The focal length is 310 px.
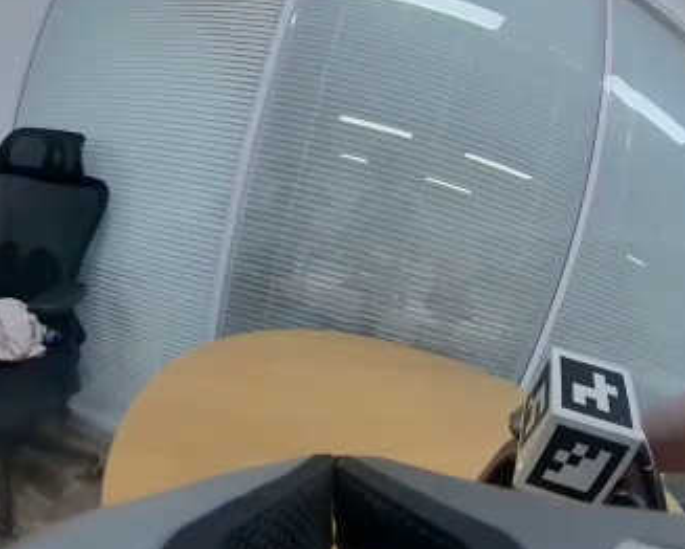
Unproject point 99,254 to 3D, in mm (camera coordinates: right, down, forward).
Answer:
(-885, -87, 983)

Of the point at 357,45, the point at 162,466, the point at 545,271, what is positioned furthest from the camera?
the point at 545,271

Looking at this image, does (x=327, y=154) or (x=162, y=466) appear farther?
(x=327, y=154)

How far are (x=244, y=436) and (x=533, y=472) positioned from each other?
33.0 cm

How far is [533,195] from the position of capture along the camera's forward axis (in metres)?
0.94

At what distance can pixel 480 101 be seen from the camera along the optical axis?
0.90 m

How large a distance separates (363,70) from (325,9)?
0.26 m

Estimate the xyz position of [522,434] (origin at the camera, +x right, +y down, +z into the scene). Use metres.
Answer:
(0.137, 0.119, 0.204)

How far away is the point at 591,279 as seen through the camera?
37.75 inches

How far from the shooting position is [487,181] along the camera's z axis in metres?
0.93

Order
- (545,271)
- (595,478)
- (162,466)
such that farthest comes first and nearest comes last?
(545,271) > (162,466) > (595,478)

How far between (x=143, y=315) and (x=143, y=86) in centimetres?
80.6

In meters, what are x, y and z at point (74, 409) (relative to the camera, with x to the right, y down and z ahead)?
(-1.201, 0.588, 1.071)

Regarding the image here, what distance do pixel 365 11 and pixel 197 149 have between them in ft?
2.30

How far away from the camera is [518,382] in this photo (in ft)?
3.34

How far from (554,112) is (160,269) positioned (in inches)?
56.15

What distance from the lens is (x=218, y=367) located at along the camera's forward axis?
1.714ft

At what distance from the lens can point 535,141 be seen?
0.91 m

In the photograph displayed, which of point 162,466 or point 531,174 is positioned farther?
point 531,174

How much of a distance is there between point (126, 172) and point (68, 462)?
45.13 inches

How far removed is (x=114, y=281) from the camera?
99.6 cm

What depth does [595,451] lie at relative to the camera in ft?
0.50

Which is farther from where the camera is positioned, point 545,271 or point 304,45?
point 545,271
